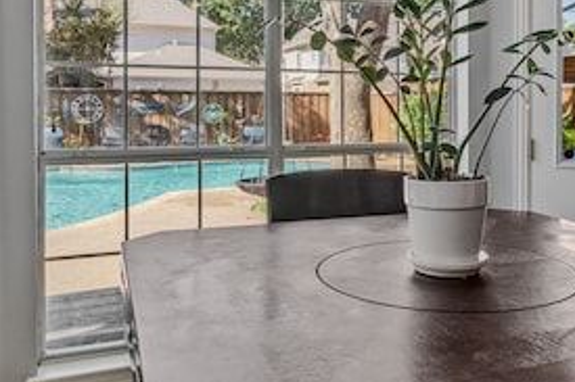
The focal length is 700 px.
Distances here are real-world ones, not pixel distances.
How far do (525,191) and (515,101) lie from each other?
401 millimetres

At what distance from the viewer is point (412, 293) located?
1.22 metres

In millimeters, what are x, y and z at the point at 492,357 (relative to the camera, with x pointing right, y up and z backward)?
(266, -213, -912)

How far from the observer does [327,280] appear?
52.1 inches

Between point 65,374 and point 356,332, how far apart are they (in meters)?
1.73

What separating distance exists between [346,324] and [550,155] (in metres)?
2.21

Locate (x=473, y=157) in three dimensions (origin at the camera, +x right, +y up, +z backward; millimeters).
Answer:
(830, 150, -3052)

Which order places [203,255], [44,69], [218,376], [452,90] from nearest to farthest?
[218,376]
[203,255]
[44,69]
[452,90]

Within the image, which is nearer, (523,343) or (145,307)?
(523,343)

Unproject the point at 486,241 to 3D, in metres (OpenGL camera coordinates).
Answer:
(0.47, -0.12, -1.63)

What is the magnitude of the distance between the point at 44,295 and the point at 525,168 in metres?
1.97

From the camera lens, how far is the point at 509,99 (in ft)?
9.57

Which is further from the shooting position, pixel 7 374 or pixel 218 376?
pixel 7 374

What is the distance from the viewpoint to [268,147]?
2799 mm

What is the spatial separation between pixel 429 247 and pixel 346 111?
66.0 inches

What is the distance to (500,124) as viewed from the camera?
3063mm

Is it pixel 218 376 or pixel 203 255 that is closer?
pixel 218 376

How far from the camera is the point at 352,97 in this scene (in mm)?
2931

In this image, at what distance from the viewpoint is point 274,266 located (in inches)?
56.9

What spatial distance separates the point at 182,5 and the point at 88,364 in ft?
4.28

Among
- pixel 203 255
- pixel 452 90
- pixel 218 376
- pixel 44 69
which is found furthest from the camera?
pixel 452 90

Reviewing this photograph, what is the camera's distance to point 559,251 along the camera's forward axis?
1.51 meters

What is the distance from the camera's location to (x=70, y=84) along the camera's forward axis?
8.18 ft
